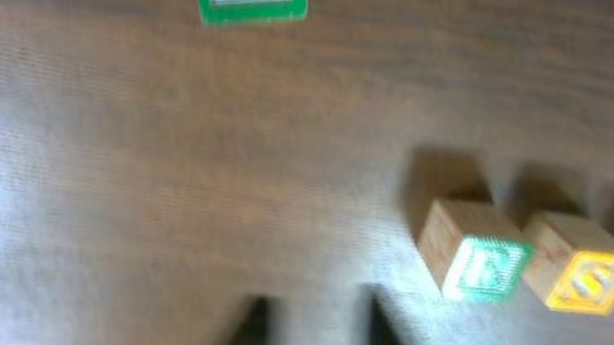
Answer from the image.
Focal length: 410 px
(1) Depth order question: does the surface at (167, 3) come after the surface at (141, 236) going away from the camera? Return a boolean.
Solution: false
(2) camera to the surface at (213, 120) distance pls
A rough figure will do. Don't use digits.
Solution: sixteen centimetres
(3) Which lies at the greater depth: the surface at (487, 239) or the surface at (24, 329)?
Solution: the surface at (24, 329)
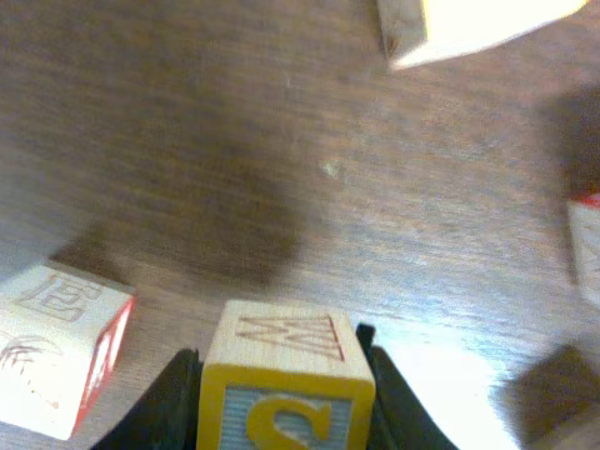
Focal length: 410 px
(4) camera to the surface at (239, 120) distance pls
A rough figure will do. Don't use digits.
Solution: eleven centimetres
